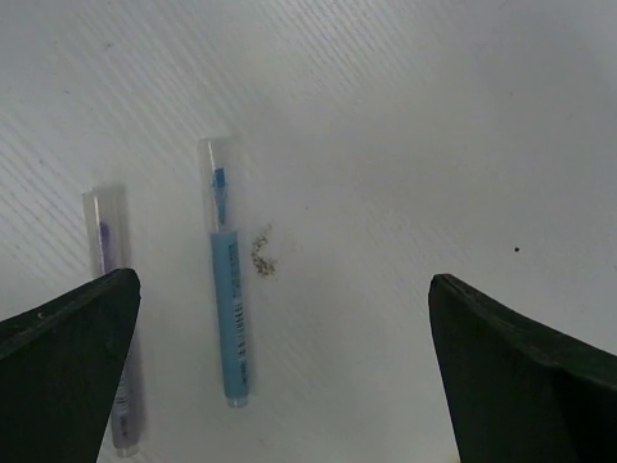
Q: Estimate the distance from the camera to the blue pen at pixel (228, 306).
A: Depth: 21.8cm.
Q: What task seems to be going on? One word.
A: Grasping
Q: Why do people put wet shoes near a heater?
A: To dry them faster
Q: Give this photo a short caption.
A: Gripper above two capped pens
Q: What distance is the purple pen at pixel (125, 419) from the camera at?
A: It's about 22.5cm away.
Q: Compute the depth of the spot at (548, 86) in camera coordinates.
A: I'd say 21.8cm.
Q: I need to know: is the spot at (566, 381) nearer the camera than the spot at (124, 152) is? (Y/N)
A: Y
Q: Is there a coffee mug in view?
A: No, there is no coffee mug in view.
